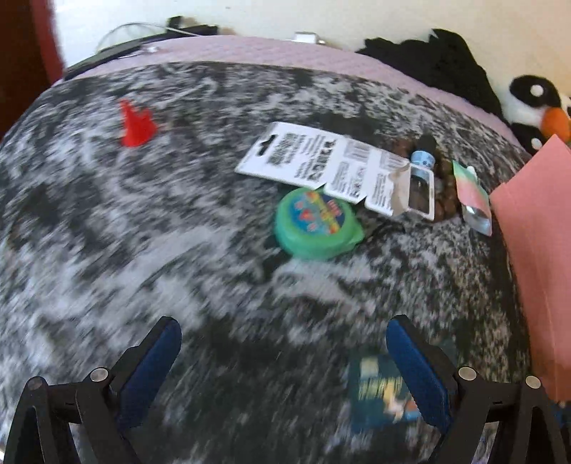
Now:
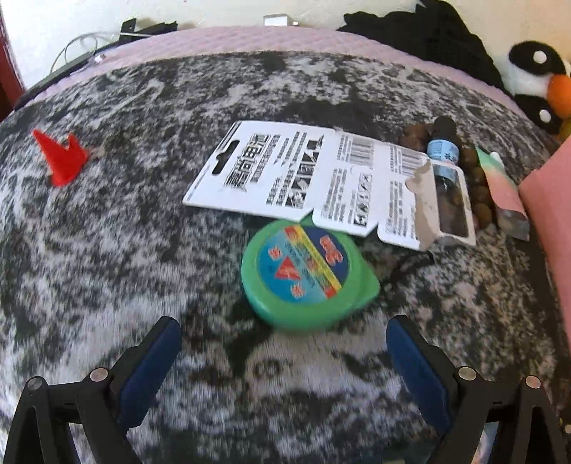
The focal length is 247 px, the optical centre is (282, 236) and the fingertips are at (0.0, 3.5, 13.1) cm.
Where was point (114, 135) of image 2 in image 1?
[178, 116]
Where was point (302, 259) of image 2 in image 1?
[316, 211]
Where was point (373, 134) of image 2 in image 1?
[372, 142]
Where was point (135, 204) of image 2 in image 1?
[200, 167]
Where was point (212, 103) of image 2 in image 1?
[256, 105]
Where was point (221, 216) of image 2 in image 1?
[262, 182]
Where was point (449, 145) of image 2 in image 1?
[427, 155]
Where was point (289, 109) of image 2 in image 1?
[313, 117]
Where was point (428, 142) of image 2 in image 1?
[413, 152]
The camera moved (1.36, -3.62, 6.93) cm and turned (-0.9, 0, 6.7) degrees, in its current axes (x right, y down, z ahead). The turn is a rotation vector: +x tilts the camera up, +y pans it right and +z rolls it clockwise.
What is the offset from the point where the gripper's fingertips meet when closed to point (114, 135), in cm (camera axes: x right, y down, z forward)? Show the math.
In image 1: (178, 116)
Lens distortion: too large to triangulate
Depth by eye ≈ 17.0 cm
Right of the camera ≈ -15.1 cm
Down from the camera ≈ -9.1 cm
Offset = (right, down, depth) - fingertips = (-15.1, -9.1, 17.0) - (0.0, 3.5, 13.1) = (-15.1, -12.6, 3.9) cm
Between the fingers? no
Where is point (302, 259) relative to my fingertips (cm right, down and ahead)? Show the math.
In image 1: (316, 211)
Lens distortion: small
With the camera's turn undone = (316, 211) rotated by (0.9, 0, -6.7) degrees = (313, 203)
Disparity in y = 203 - 259 = -56 px
Pixels from centre = 203 - 236 = -33 px
Depth = (focal length * move down - pixels from centre * move ahead) / disparity = (247 * (-3.62) - (-33) * 6.93) / (-56) = (-894.14 - (-228.69)) / (-56) = -665.45 / (-56) = 11.9 cm
Right of the camera = (x - centre x) * depth / focal length = (302 - 282) * 11.9 / 247 = 1.0 cm
Down from the camera = (y - centre y) * depth / focal length = (259 - 236) * 11.9 / 247 = 1.1 cm
Offset = (right, down, depth) - fingertips = (1.0, 1.1, 11.9) - (0.0, 3.5, 13.1) = (1.0, -2.4, -1.2) cm
Between the fingers? no
